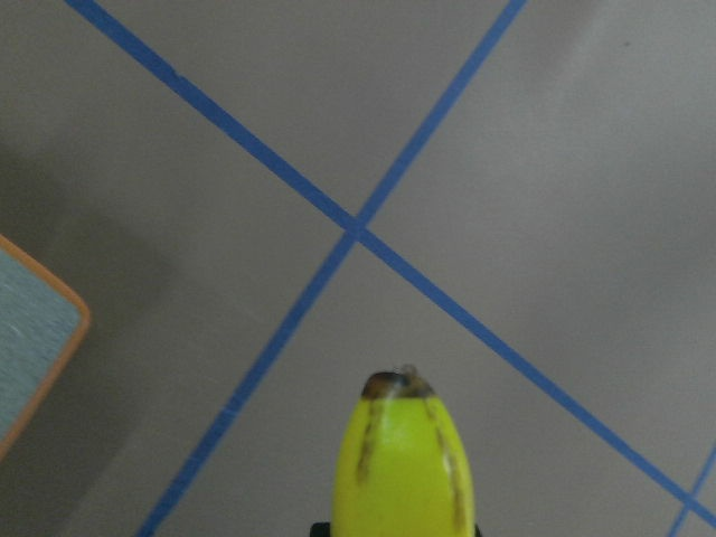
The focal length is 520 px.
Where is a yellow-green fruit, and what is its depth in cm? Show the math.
Position in the image: (404, 481)
Edges: (340, 451), (463, 451)
Size in pixels = 463 - 340 = 123 px
Physical size ≈ 3.4 cm
Distance = focal length · physical size / size in pixels = 520 · 3.4 / 123 = 14.4 cm
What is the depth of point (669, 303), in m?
0.440
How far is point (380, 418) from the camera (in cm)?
14.2
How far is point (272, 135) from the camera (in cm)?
30.9
